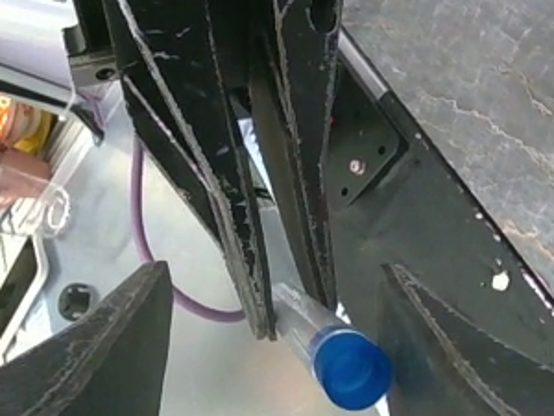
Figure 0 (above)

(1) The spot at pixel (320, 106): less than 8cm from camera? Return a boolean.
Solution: false
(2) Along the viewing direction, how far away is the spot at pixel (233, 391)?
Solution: approximately 55.3cm
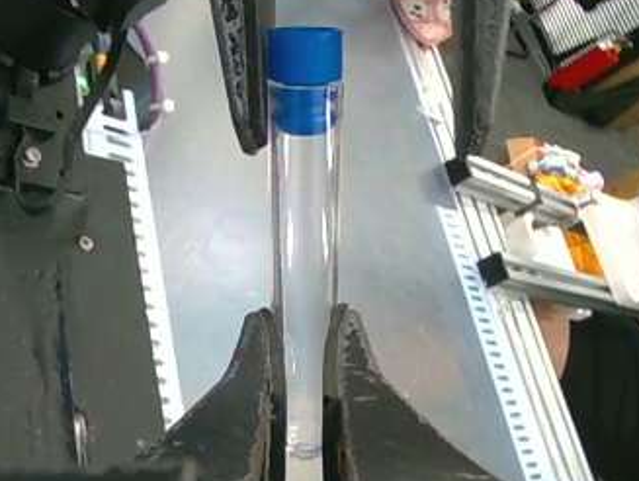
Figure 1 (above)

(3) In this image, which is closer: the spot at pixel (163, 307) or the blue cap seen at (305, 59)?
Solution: the blue cap seen at (305, 59)
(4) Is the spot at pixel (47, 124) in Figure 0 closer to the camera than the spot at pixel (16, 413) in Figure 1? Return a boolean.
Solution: false
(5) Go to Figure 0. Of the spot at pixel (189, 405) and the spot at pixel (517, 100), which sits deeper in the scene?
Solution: the spot at pixel (189, 405)
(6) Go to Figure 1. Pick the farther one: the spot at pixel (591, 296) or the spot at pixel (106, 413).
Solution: the spot at pixel (591, 296)
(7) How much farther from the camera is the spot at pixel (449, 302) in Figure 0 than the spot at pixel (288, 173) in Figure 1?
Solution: 29.7cm
